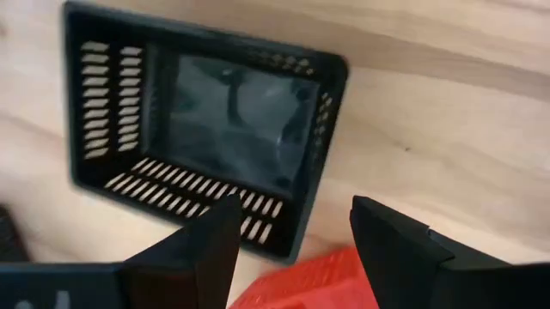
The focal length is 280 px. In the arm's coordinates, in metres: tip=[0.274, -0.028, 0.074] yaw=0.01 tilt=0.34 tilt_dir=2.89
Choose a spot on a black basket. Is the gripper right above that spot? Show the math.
Black basket: pixel (204, 106)
Spot straight below the gripper: (319, 172)
Gap right in the image ≈ -0.092 m
Gap up in the image ≈ 0.029 m
Image right, in the arm's axes = (cos(yaw), sin(yaw)) = (cos(0.01), sin(0.01)) = (1.000, 0.010)
Image up, in the arm's axes = (-sin(yaw), cos(yaw)) = (-0.010, 1.000)
Move = gap right * image right + gap up * image up = -0.092 * (1.000, 0.010) + 0.029 * (-0.010, 1.000) = (-0.092, 0.028) m
Target = tip + move = (0.274, -0.028) + (-0.092, 0.028) = (0.182, 0.000) m
Distance to move = sqrt((-0.092)^2 + 0.028^2) = 0.096 m
Lined up (within 0.02 m)? 0.096 >= 0.02, so no
